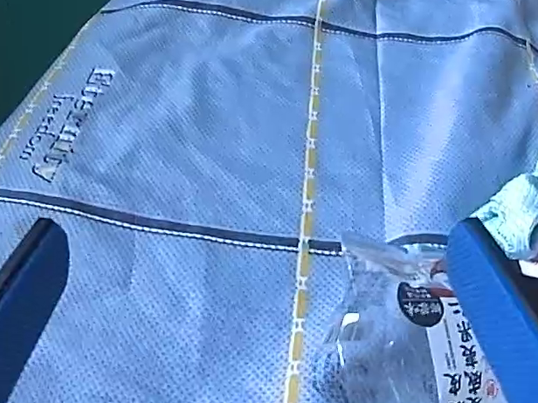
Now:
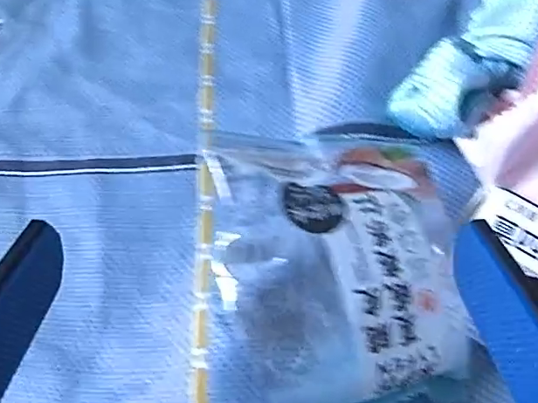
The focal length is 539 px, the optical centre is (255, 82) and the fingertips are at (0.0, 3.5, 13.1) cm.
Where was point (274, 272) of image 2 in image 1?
[365, 350]
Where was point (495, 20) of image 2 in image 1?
out of view
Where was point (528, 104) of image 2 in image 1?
out of view
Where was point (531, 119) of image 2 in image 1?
out of view
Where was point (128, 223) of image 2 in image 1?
[231, 290]
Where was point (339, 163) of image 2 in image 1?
[433, 270]
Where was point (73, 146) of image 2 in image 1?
[183, 211]
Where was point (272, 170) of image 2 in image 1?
[389, 270]
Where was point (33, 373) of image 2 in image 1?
out of view
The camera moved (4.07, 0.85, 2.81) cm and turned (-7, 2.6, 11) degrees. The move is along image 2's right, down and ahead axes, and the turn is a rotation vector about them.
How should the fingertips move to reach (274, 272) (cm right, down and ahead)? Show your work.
Same point in image 1: (365, 350)
Lens distortion: too large to triangulate
Estimated depth ≈ 12.3 cm
Right of the camera ≈ 0.5 cm
Down from the camera ≈ 4.6 cm
Offset = (right, down, depth) − fingertips = (0.5, 4.6, 12.3) − (0.0, 3.5, 13.1) = (0.5, 1.1, -0.8) cm
Between the fingers? yes
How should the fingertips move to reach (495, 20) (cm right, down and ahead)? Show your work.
Same point in image 1: out of view, so can't triangulate
Estimated depth ≈ 21.6 cm
Right of the camera ≈ 10.4 cm
Down from the camera ≈ -2.7 cm
Offset = (right, down, depth) − fingertips = (10.4, -2.7, 21.6) − (0.0, 3.5, 13.1) = (10.4, -6.2, 8.5) cm
Between the fingers? no
